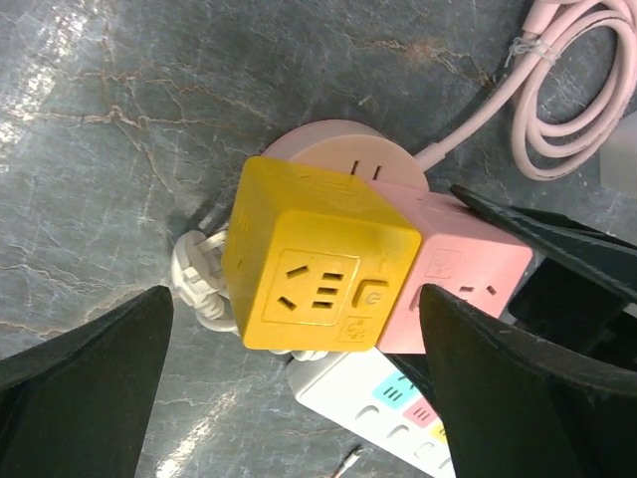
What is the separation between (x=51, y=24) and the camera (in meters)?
0.165

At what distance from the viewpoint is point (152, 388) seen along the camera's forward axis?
0.125 meters

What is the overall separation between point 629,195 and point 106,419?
0.331 metres

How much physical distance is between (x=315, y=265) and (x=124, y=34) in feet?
0.412

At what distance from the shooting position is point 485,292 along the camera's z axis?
0.188 meters

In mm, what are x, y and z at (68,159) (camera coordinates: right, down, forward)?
(-114, -36, 190)

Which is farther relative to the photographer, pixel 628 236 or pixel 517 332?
pixel 628 236

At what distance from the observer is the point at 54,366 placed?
0.256ft

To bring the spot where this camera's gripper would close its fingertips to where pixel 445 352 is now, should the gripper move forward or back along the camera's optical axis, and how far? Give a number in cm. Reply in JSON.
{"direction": "back", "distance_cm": 2.5}

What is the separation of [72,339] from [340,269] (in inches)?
3.54

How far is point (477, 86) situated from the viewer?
242mm

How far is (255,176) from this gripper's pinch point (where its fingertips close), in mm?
48

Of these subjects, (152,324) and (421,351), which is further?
(421,351)

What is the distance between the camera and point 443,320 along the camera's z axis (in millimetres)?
126

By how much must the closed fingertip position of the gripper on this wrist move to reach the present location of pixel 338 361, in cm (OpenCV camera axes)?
(2.1, 5.7, 11.7)

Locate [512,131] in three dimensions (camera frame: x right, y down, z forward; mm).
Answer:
(116, -64, 262)

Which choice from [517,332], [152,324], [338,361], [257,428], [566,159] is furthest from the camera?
[257,428]

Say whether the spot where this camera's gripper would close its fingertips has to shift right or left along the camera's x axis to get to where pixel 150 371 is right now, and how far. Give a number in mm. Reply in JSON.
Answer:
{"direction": "left", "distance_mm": 41}

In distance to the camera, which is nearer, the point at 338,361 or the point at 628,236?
the point at 338,361

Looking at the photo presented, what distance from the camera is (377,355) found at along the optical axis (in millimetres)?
272

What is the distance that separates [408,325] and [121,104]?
15.8 cm

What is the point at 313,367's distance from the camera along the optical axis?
0.272 meters

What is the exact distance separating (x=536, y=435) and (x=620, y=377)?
1.7 cm

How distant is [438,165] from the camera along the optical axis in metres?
0.258

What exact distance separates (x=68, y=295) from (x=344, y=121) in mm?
170

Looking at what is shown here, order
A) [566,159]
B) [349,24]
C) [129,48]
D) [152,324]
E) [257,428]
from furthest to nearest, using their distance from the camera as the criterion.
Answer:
1. [257,428]
2. [566,159]
3. [349,24]
4. [129,48]
5. [152,324]

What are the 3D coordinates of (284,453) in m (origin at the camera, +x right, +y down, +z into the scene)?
(-0.027, 0.171, 0.339)
